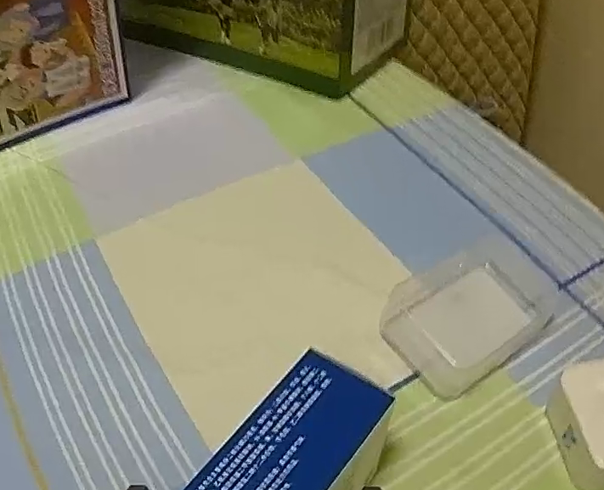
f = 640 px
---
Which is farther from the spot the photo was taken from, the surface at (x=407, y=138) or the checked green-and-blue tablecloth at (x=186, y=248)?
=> surface at (x=407, y=138)
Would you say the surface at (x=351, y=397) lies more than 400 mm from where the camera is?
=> No.
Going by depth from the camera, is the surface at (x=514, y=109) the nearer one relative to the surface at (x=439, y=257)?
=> No.
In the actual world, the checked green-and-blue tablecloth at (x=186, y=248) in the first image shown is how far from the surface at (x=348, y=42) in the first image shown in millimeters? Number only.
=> 203
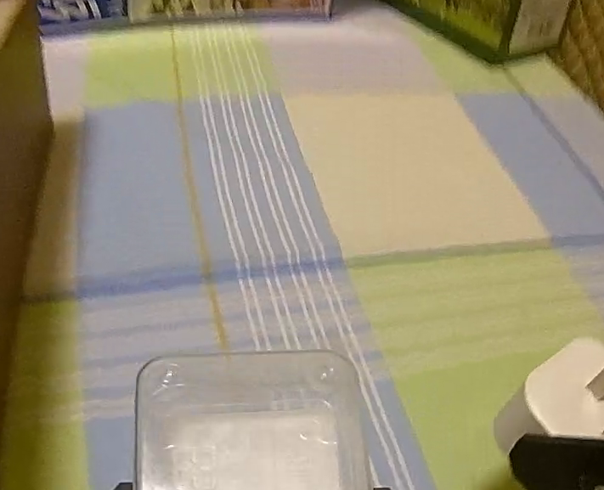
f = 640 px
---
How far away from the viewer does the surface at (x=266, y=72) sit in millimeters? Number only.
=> 495
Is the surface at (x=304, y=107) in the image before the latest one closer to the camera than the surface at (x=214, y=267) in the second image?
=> No.
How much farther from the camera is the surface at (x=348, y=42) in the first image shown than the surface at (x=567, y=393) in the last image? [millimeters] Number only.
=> 273
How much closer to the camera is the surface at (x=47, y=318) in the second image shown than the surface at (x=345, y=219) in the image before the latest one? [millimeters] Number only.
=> 82
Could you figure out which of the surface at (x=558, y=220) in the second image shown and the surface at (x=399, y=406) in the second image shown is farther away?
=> surface at (x=558, y=220) in the second image shown
